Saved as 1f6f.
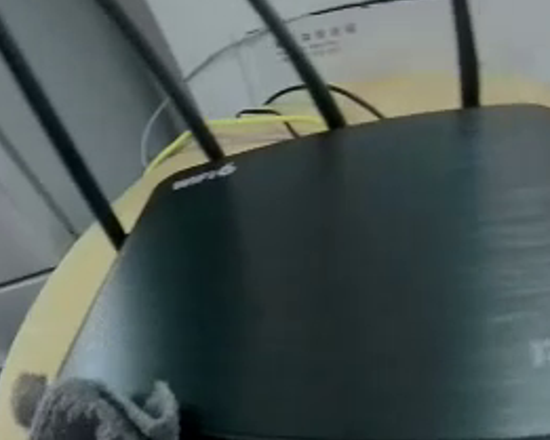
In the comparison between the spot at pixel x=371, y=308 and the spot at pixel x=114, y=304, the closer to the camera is the spot at pixel x=371, y=308.
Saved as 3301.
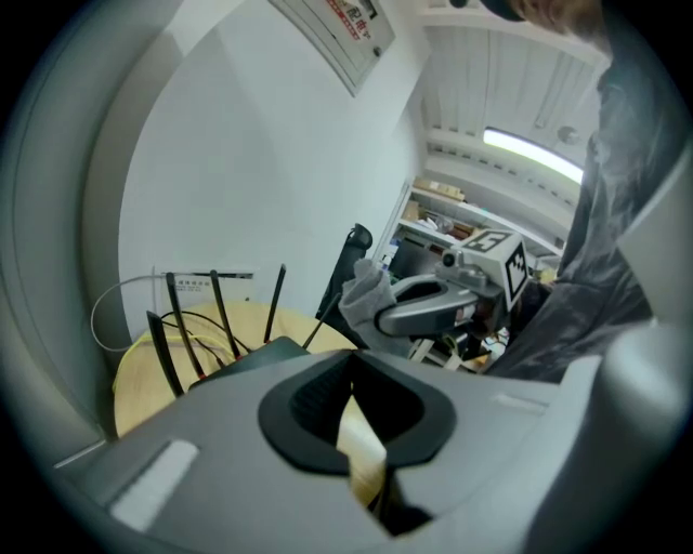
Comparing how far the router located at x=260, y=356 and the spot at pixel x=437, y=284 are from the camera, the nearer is the spot at pixel x=437, y=284.
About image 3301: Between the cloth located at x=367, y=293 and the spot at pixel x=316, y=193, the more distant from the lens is the spot at pixel x=316, y=193.
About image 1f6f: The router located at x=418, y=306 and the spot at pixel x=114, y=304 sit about 4.4 inches from each other.
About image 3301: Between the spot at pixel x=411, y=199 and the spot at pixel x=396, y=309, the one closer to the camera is the spot at pixel x=396, y=309.
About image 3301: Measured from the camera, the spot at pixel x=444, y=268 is 7.3 inches away.
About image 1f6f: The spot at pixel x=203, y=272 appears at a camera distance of 4.9 inches.
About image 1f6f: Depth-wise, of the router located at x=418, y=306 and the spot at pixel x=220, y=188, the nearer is the router located at x=418, y=306.
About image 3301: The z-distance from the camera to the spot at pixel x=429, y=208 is 73.0 inches.
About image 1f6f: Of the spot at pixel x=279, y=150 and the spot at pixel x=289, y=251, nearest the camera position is the spot at pixel x=289, y=251.
